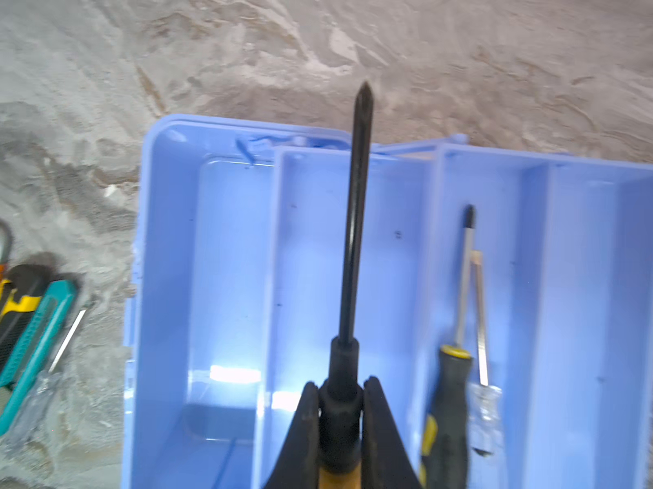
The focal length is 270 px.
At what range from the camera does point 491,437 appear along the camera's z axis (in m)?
0.149

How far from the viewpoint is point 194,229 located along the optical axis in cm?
25.6

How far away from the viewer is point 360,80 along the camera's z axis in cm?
25.9

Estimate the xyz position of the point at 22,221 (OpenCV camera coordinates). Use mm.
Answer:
(-285, -21, 262)

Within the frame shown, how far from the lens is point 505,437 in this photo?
15.4cm

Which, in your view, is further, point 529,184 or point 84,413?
point 84,413

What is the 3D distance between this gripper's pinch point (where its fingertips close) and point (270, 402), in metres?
0.104

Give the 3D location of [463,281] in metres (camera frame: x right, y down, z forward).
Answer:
(0.075, 0.019, 0.148)

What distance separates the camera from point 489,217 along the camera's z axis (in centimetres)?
15.3

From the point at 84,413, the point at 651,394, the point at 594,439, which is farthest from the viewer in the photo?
the point at 84,413

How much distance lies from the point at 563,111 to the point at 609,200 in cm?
16.1

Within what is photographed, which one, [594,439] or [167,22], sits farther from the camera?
[167,22]

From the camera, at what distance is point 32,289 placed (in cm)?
24.4

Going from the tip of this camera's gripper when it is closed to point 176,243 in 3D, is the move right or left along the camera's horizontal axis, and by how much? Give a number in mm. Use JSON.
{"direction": "left", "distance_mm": 124}

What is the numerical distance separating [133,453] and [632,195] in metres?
0.348

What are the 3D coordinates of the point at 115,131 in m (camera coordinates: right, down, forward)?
(-0.197, -0.100, 0.259)

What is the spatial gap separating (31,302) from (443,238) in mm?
341

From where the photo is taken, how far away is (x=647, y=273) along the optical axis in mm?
140

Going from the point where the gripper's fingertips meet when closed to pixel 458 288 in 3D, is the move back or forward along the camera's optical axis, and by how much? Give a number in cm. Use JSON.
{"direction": "forward", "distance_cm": 5.7}

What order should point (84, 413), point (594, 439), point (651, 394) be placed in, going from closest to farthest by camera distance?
point (651, 394)
point (594, 439)
point (84, 413)

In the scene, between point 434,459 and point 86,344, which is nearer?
point 434,459

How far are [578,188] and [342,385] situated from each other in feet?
0.565

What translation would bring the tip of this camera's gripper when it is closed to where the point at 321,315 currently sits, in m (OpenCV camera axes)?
(-0.005, -0.004, 0.091)

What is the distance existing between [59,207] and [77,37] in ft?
0.491

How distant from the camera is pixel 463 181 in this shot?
152 mm

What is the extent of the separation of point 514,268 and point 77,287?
360mm

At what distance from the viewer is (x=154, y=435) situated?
0.220 meters
